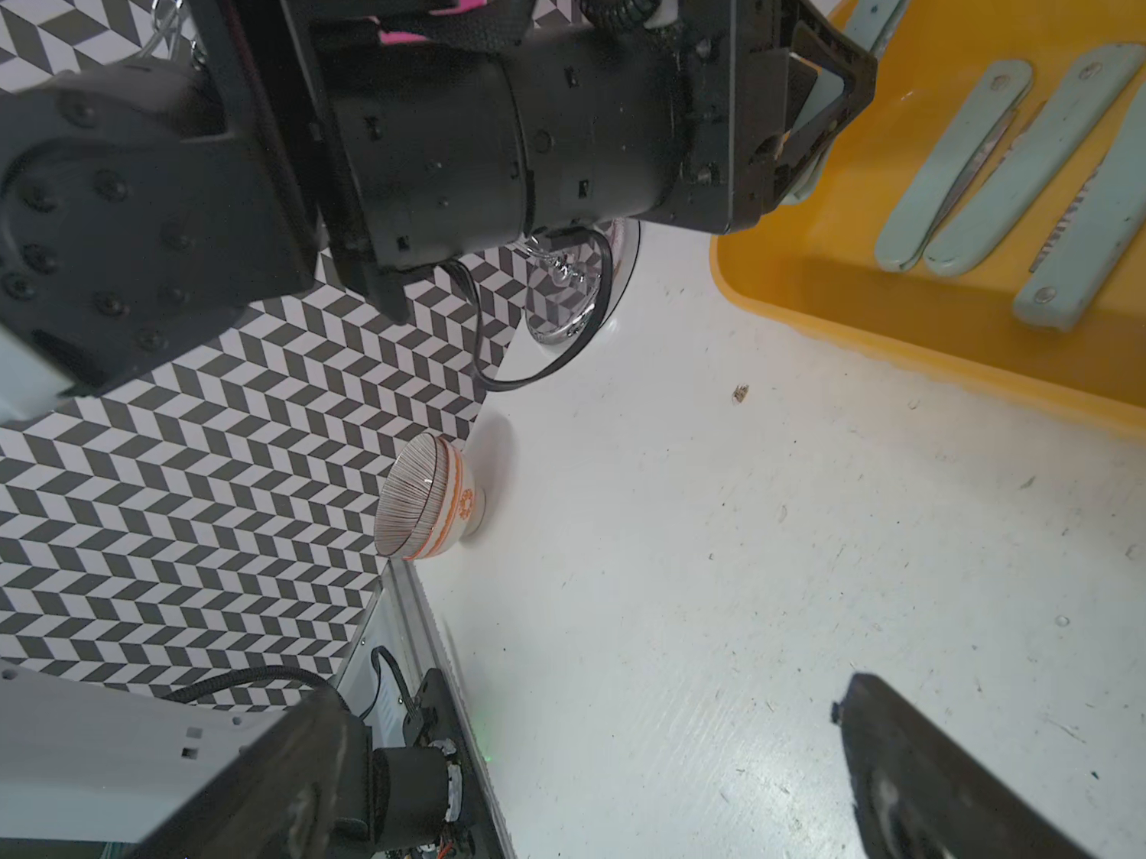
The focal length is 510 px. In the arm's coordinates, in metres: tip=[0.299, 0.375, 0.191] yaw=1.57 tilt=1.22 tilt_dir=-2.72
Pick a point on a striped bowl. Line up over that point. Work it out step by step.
Striped bowl: pixel (432, 506)
Spot straight below the gripper: (927, 742)
Error right in the picture ≈ -0.296 m
Error up in the picture ≈ 0.165 m
Picture right, in the arm's axes = (cos(yaw), sin(yaw)) = (cos(1.57), sin(1.57)) = (0.001, 1.000)
Picture up, in the arm's axes = (-sin(yaw), cos(yaw)) = (-1.000, 0.001)
Move = error right · picture right + error up · picture up = -0.296 · (0.001, 1.000) + 0.165 · (-1.000, 0.001) = (-0.165, -0.296) m
Goal = tip + move = (0.299, 0.375) + (-0.165, -0.296) = (0.134, 0.079) m
Distance to move = √((-0.165)² + (-0.296)²) = 0.339 m
Lined up before moving (within 0.02 m)? 0.339 ≥ 0.02, so no
